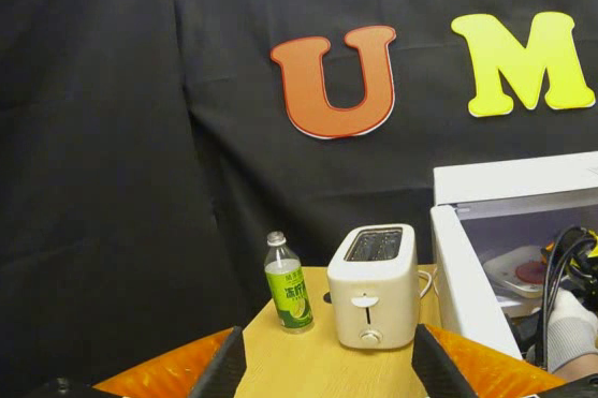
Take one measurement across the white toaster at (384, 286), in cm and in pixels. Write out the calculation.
Actual span ≈ 12.3 cm
Opposite edges: (330, 291), (419, 284)
Apparent span = √((419 − 330)² + (291 − 284)²) = 89 px
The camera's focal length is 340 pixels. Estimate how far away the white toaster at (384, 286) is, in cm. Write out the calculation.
Distance from the camera = focal length × actual span ÷ apparent span = 340 × 12.3 ÷ 89 = 47.0 cm
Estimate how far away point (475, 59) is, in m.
0.727
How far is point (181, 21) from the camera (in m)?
0.753
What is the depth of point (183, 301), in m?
0.752
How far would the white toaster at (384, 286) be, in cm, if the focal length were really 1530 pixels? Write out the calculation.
Distance from the camera = focal length × actual span ÷ apparent span = 1530 × 12.3 ÷ 89 = 211.4 cm
